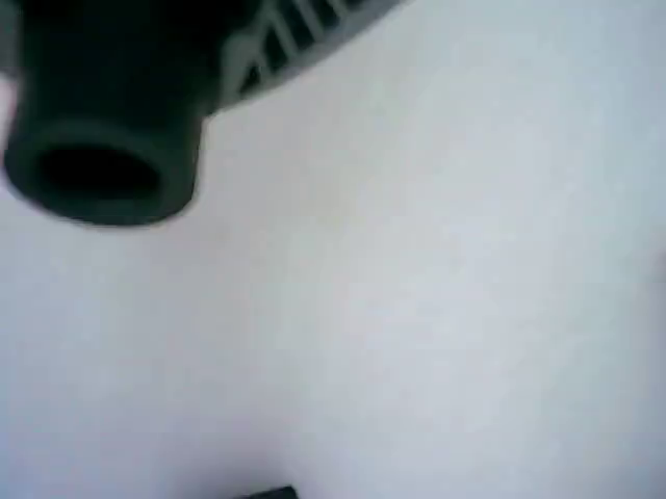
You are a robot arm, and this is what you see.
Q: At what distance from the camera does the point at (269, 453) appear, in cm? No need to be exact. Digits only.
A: 25
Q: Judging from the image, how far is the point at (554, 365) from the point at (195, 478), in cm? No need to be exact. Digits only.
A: 20
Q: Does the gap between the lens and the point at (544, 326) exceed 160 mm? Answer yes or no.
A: Yes
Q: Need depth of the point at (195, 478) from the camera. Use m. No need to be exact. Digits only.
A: 0.26
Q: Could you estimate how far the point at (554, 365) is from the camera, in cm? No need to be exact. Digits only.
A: 24
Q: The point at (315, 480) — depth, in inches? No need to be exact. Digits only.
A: 10
